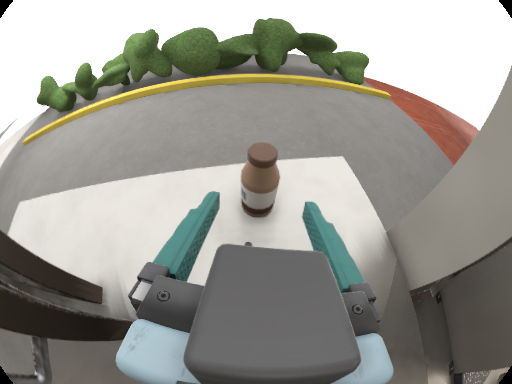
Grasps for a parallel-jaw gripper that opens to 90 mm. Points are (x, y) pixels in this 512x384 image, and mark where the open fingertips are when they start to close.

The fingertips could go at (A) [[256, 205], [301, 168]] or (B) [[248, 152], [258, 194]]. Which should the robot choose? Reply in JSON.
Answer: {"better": "B", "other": "slips"}

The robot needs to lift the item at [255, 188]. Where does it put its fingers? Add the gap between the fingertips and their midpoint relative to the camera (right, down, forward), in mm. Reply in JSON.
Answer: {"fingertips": [[233, 185], [289, 164]], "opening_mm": 82, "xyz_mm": [9, -22, 230]}

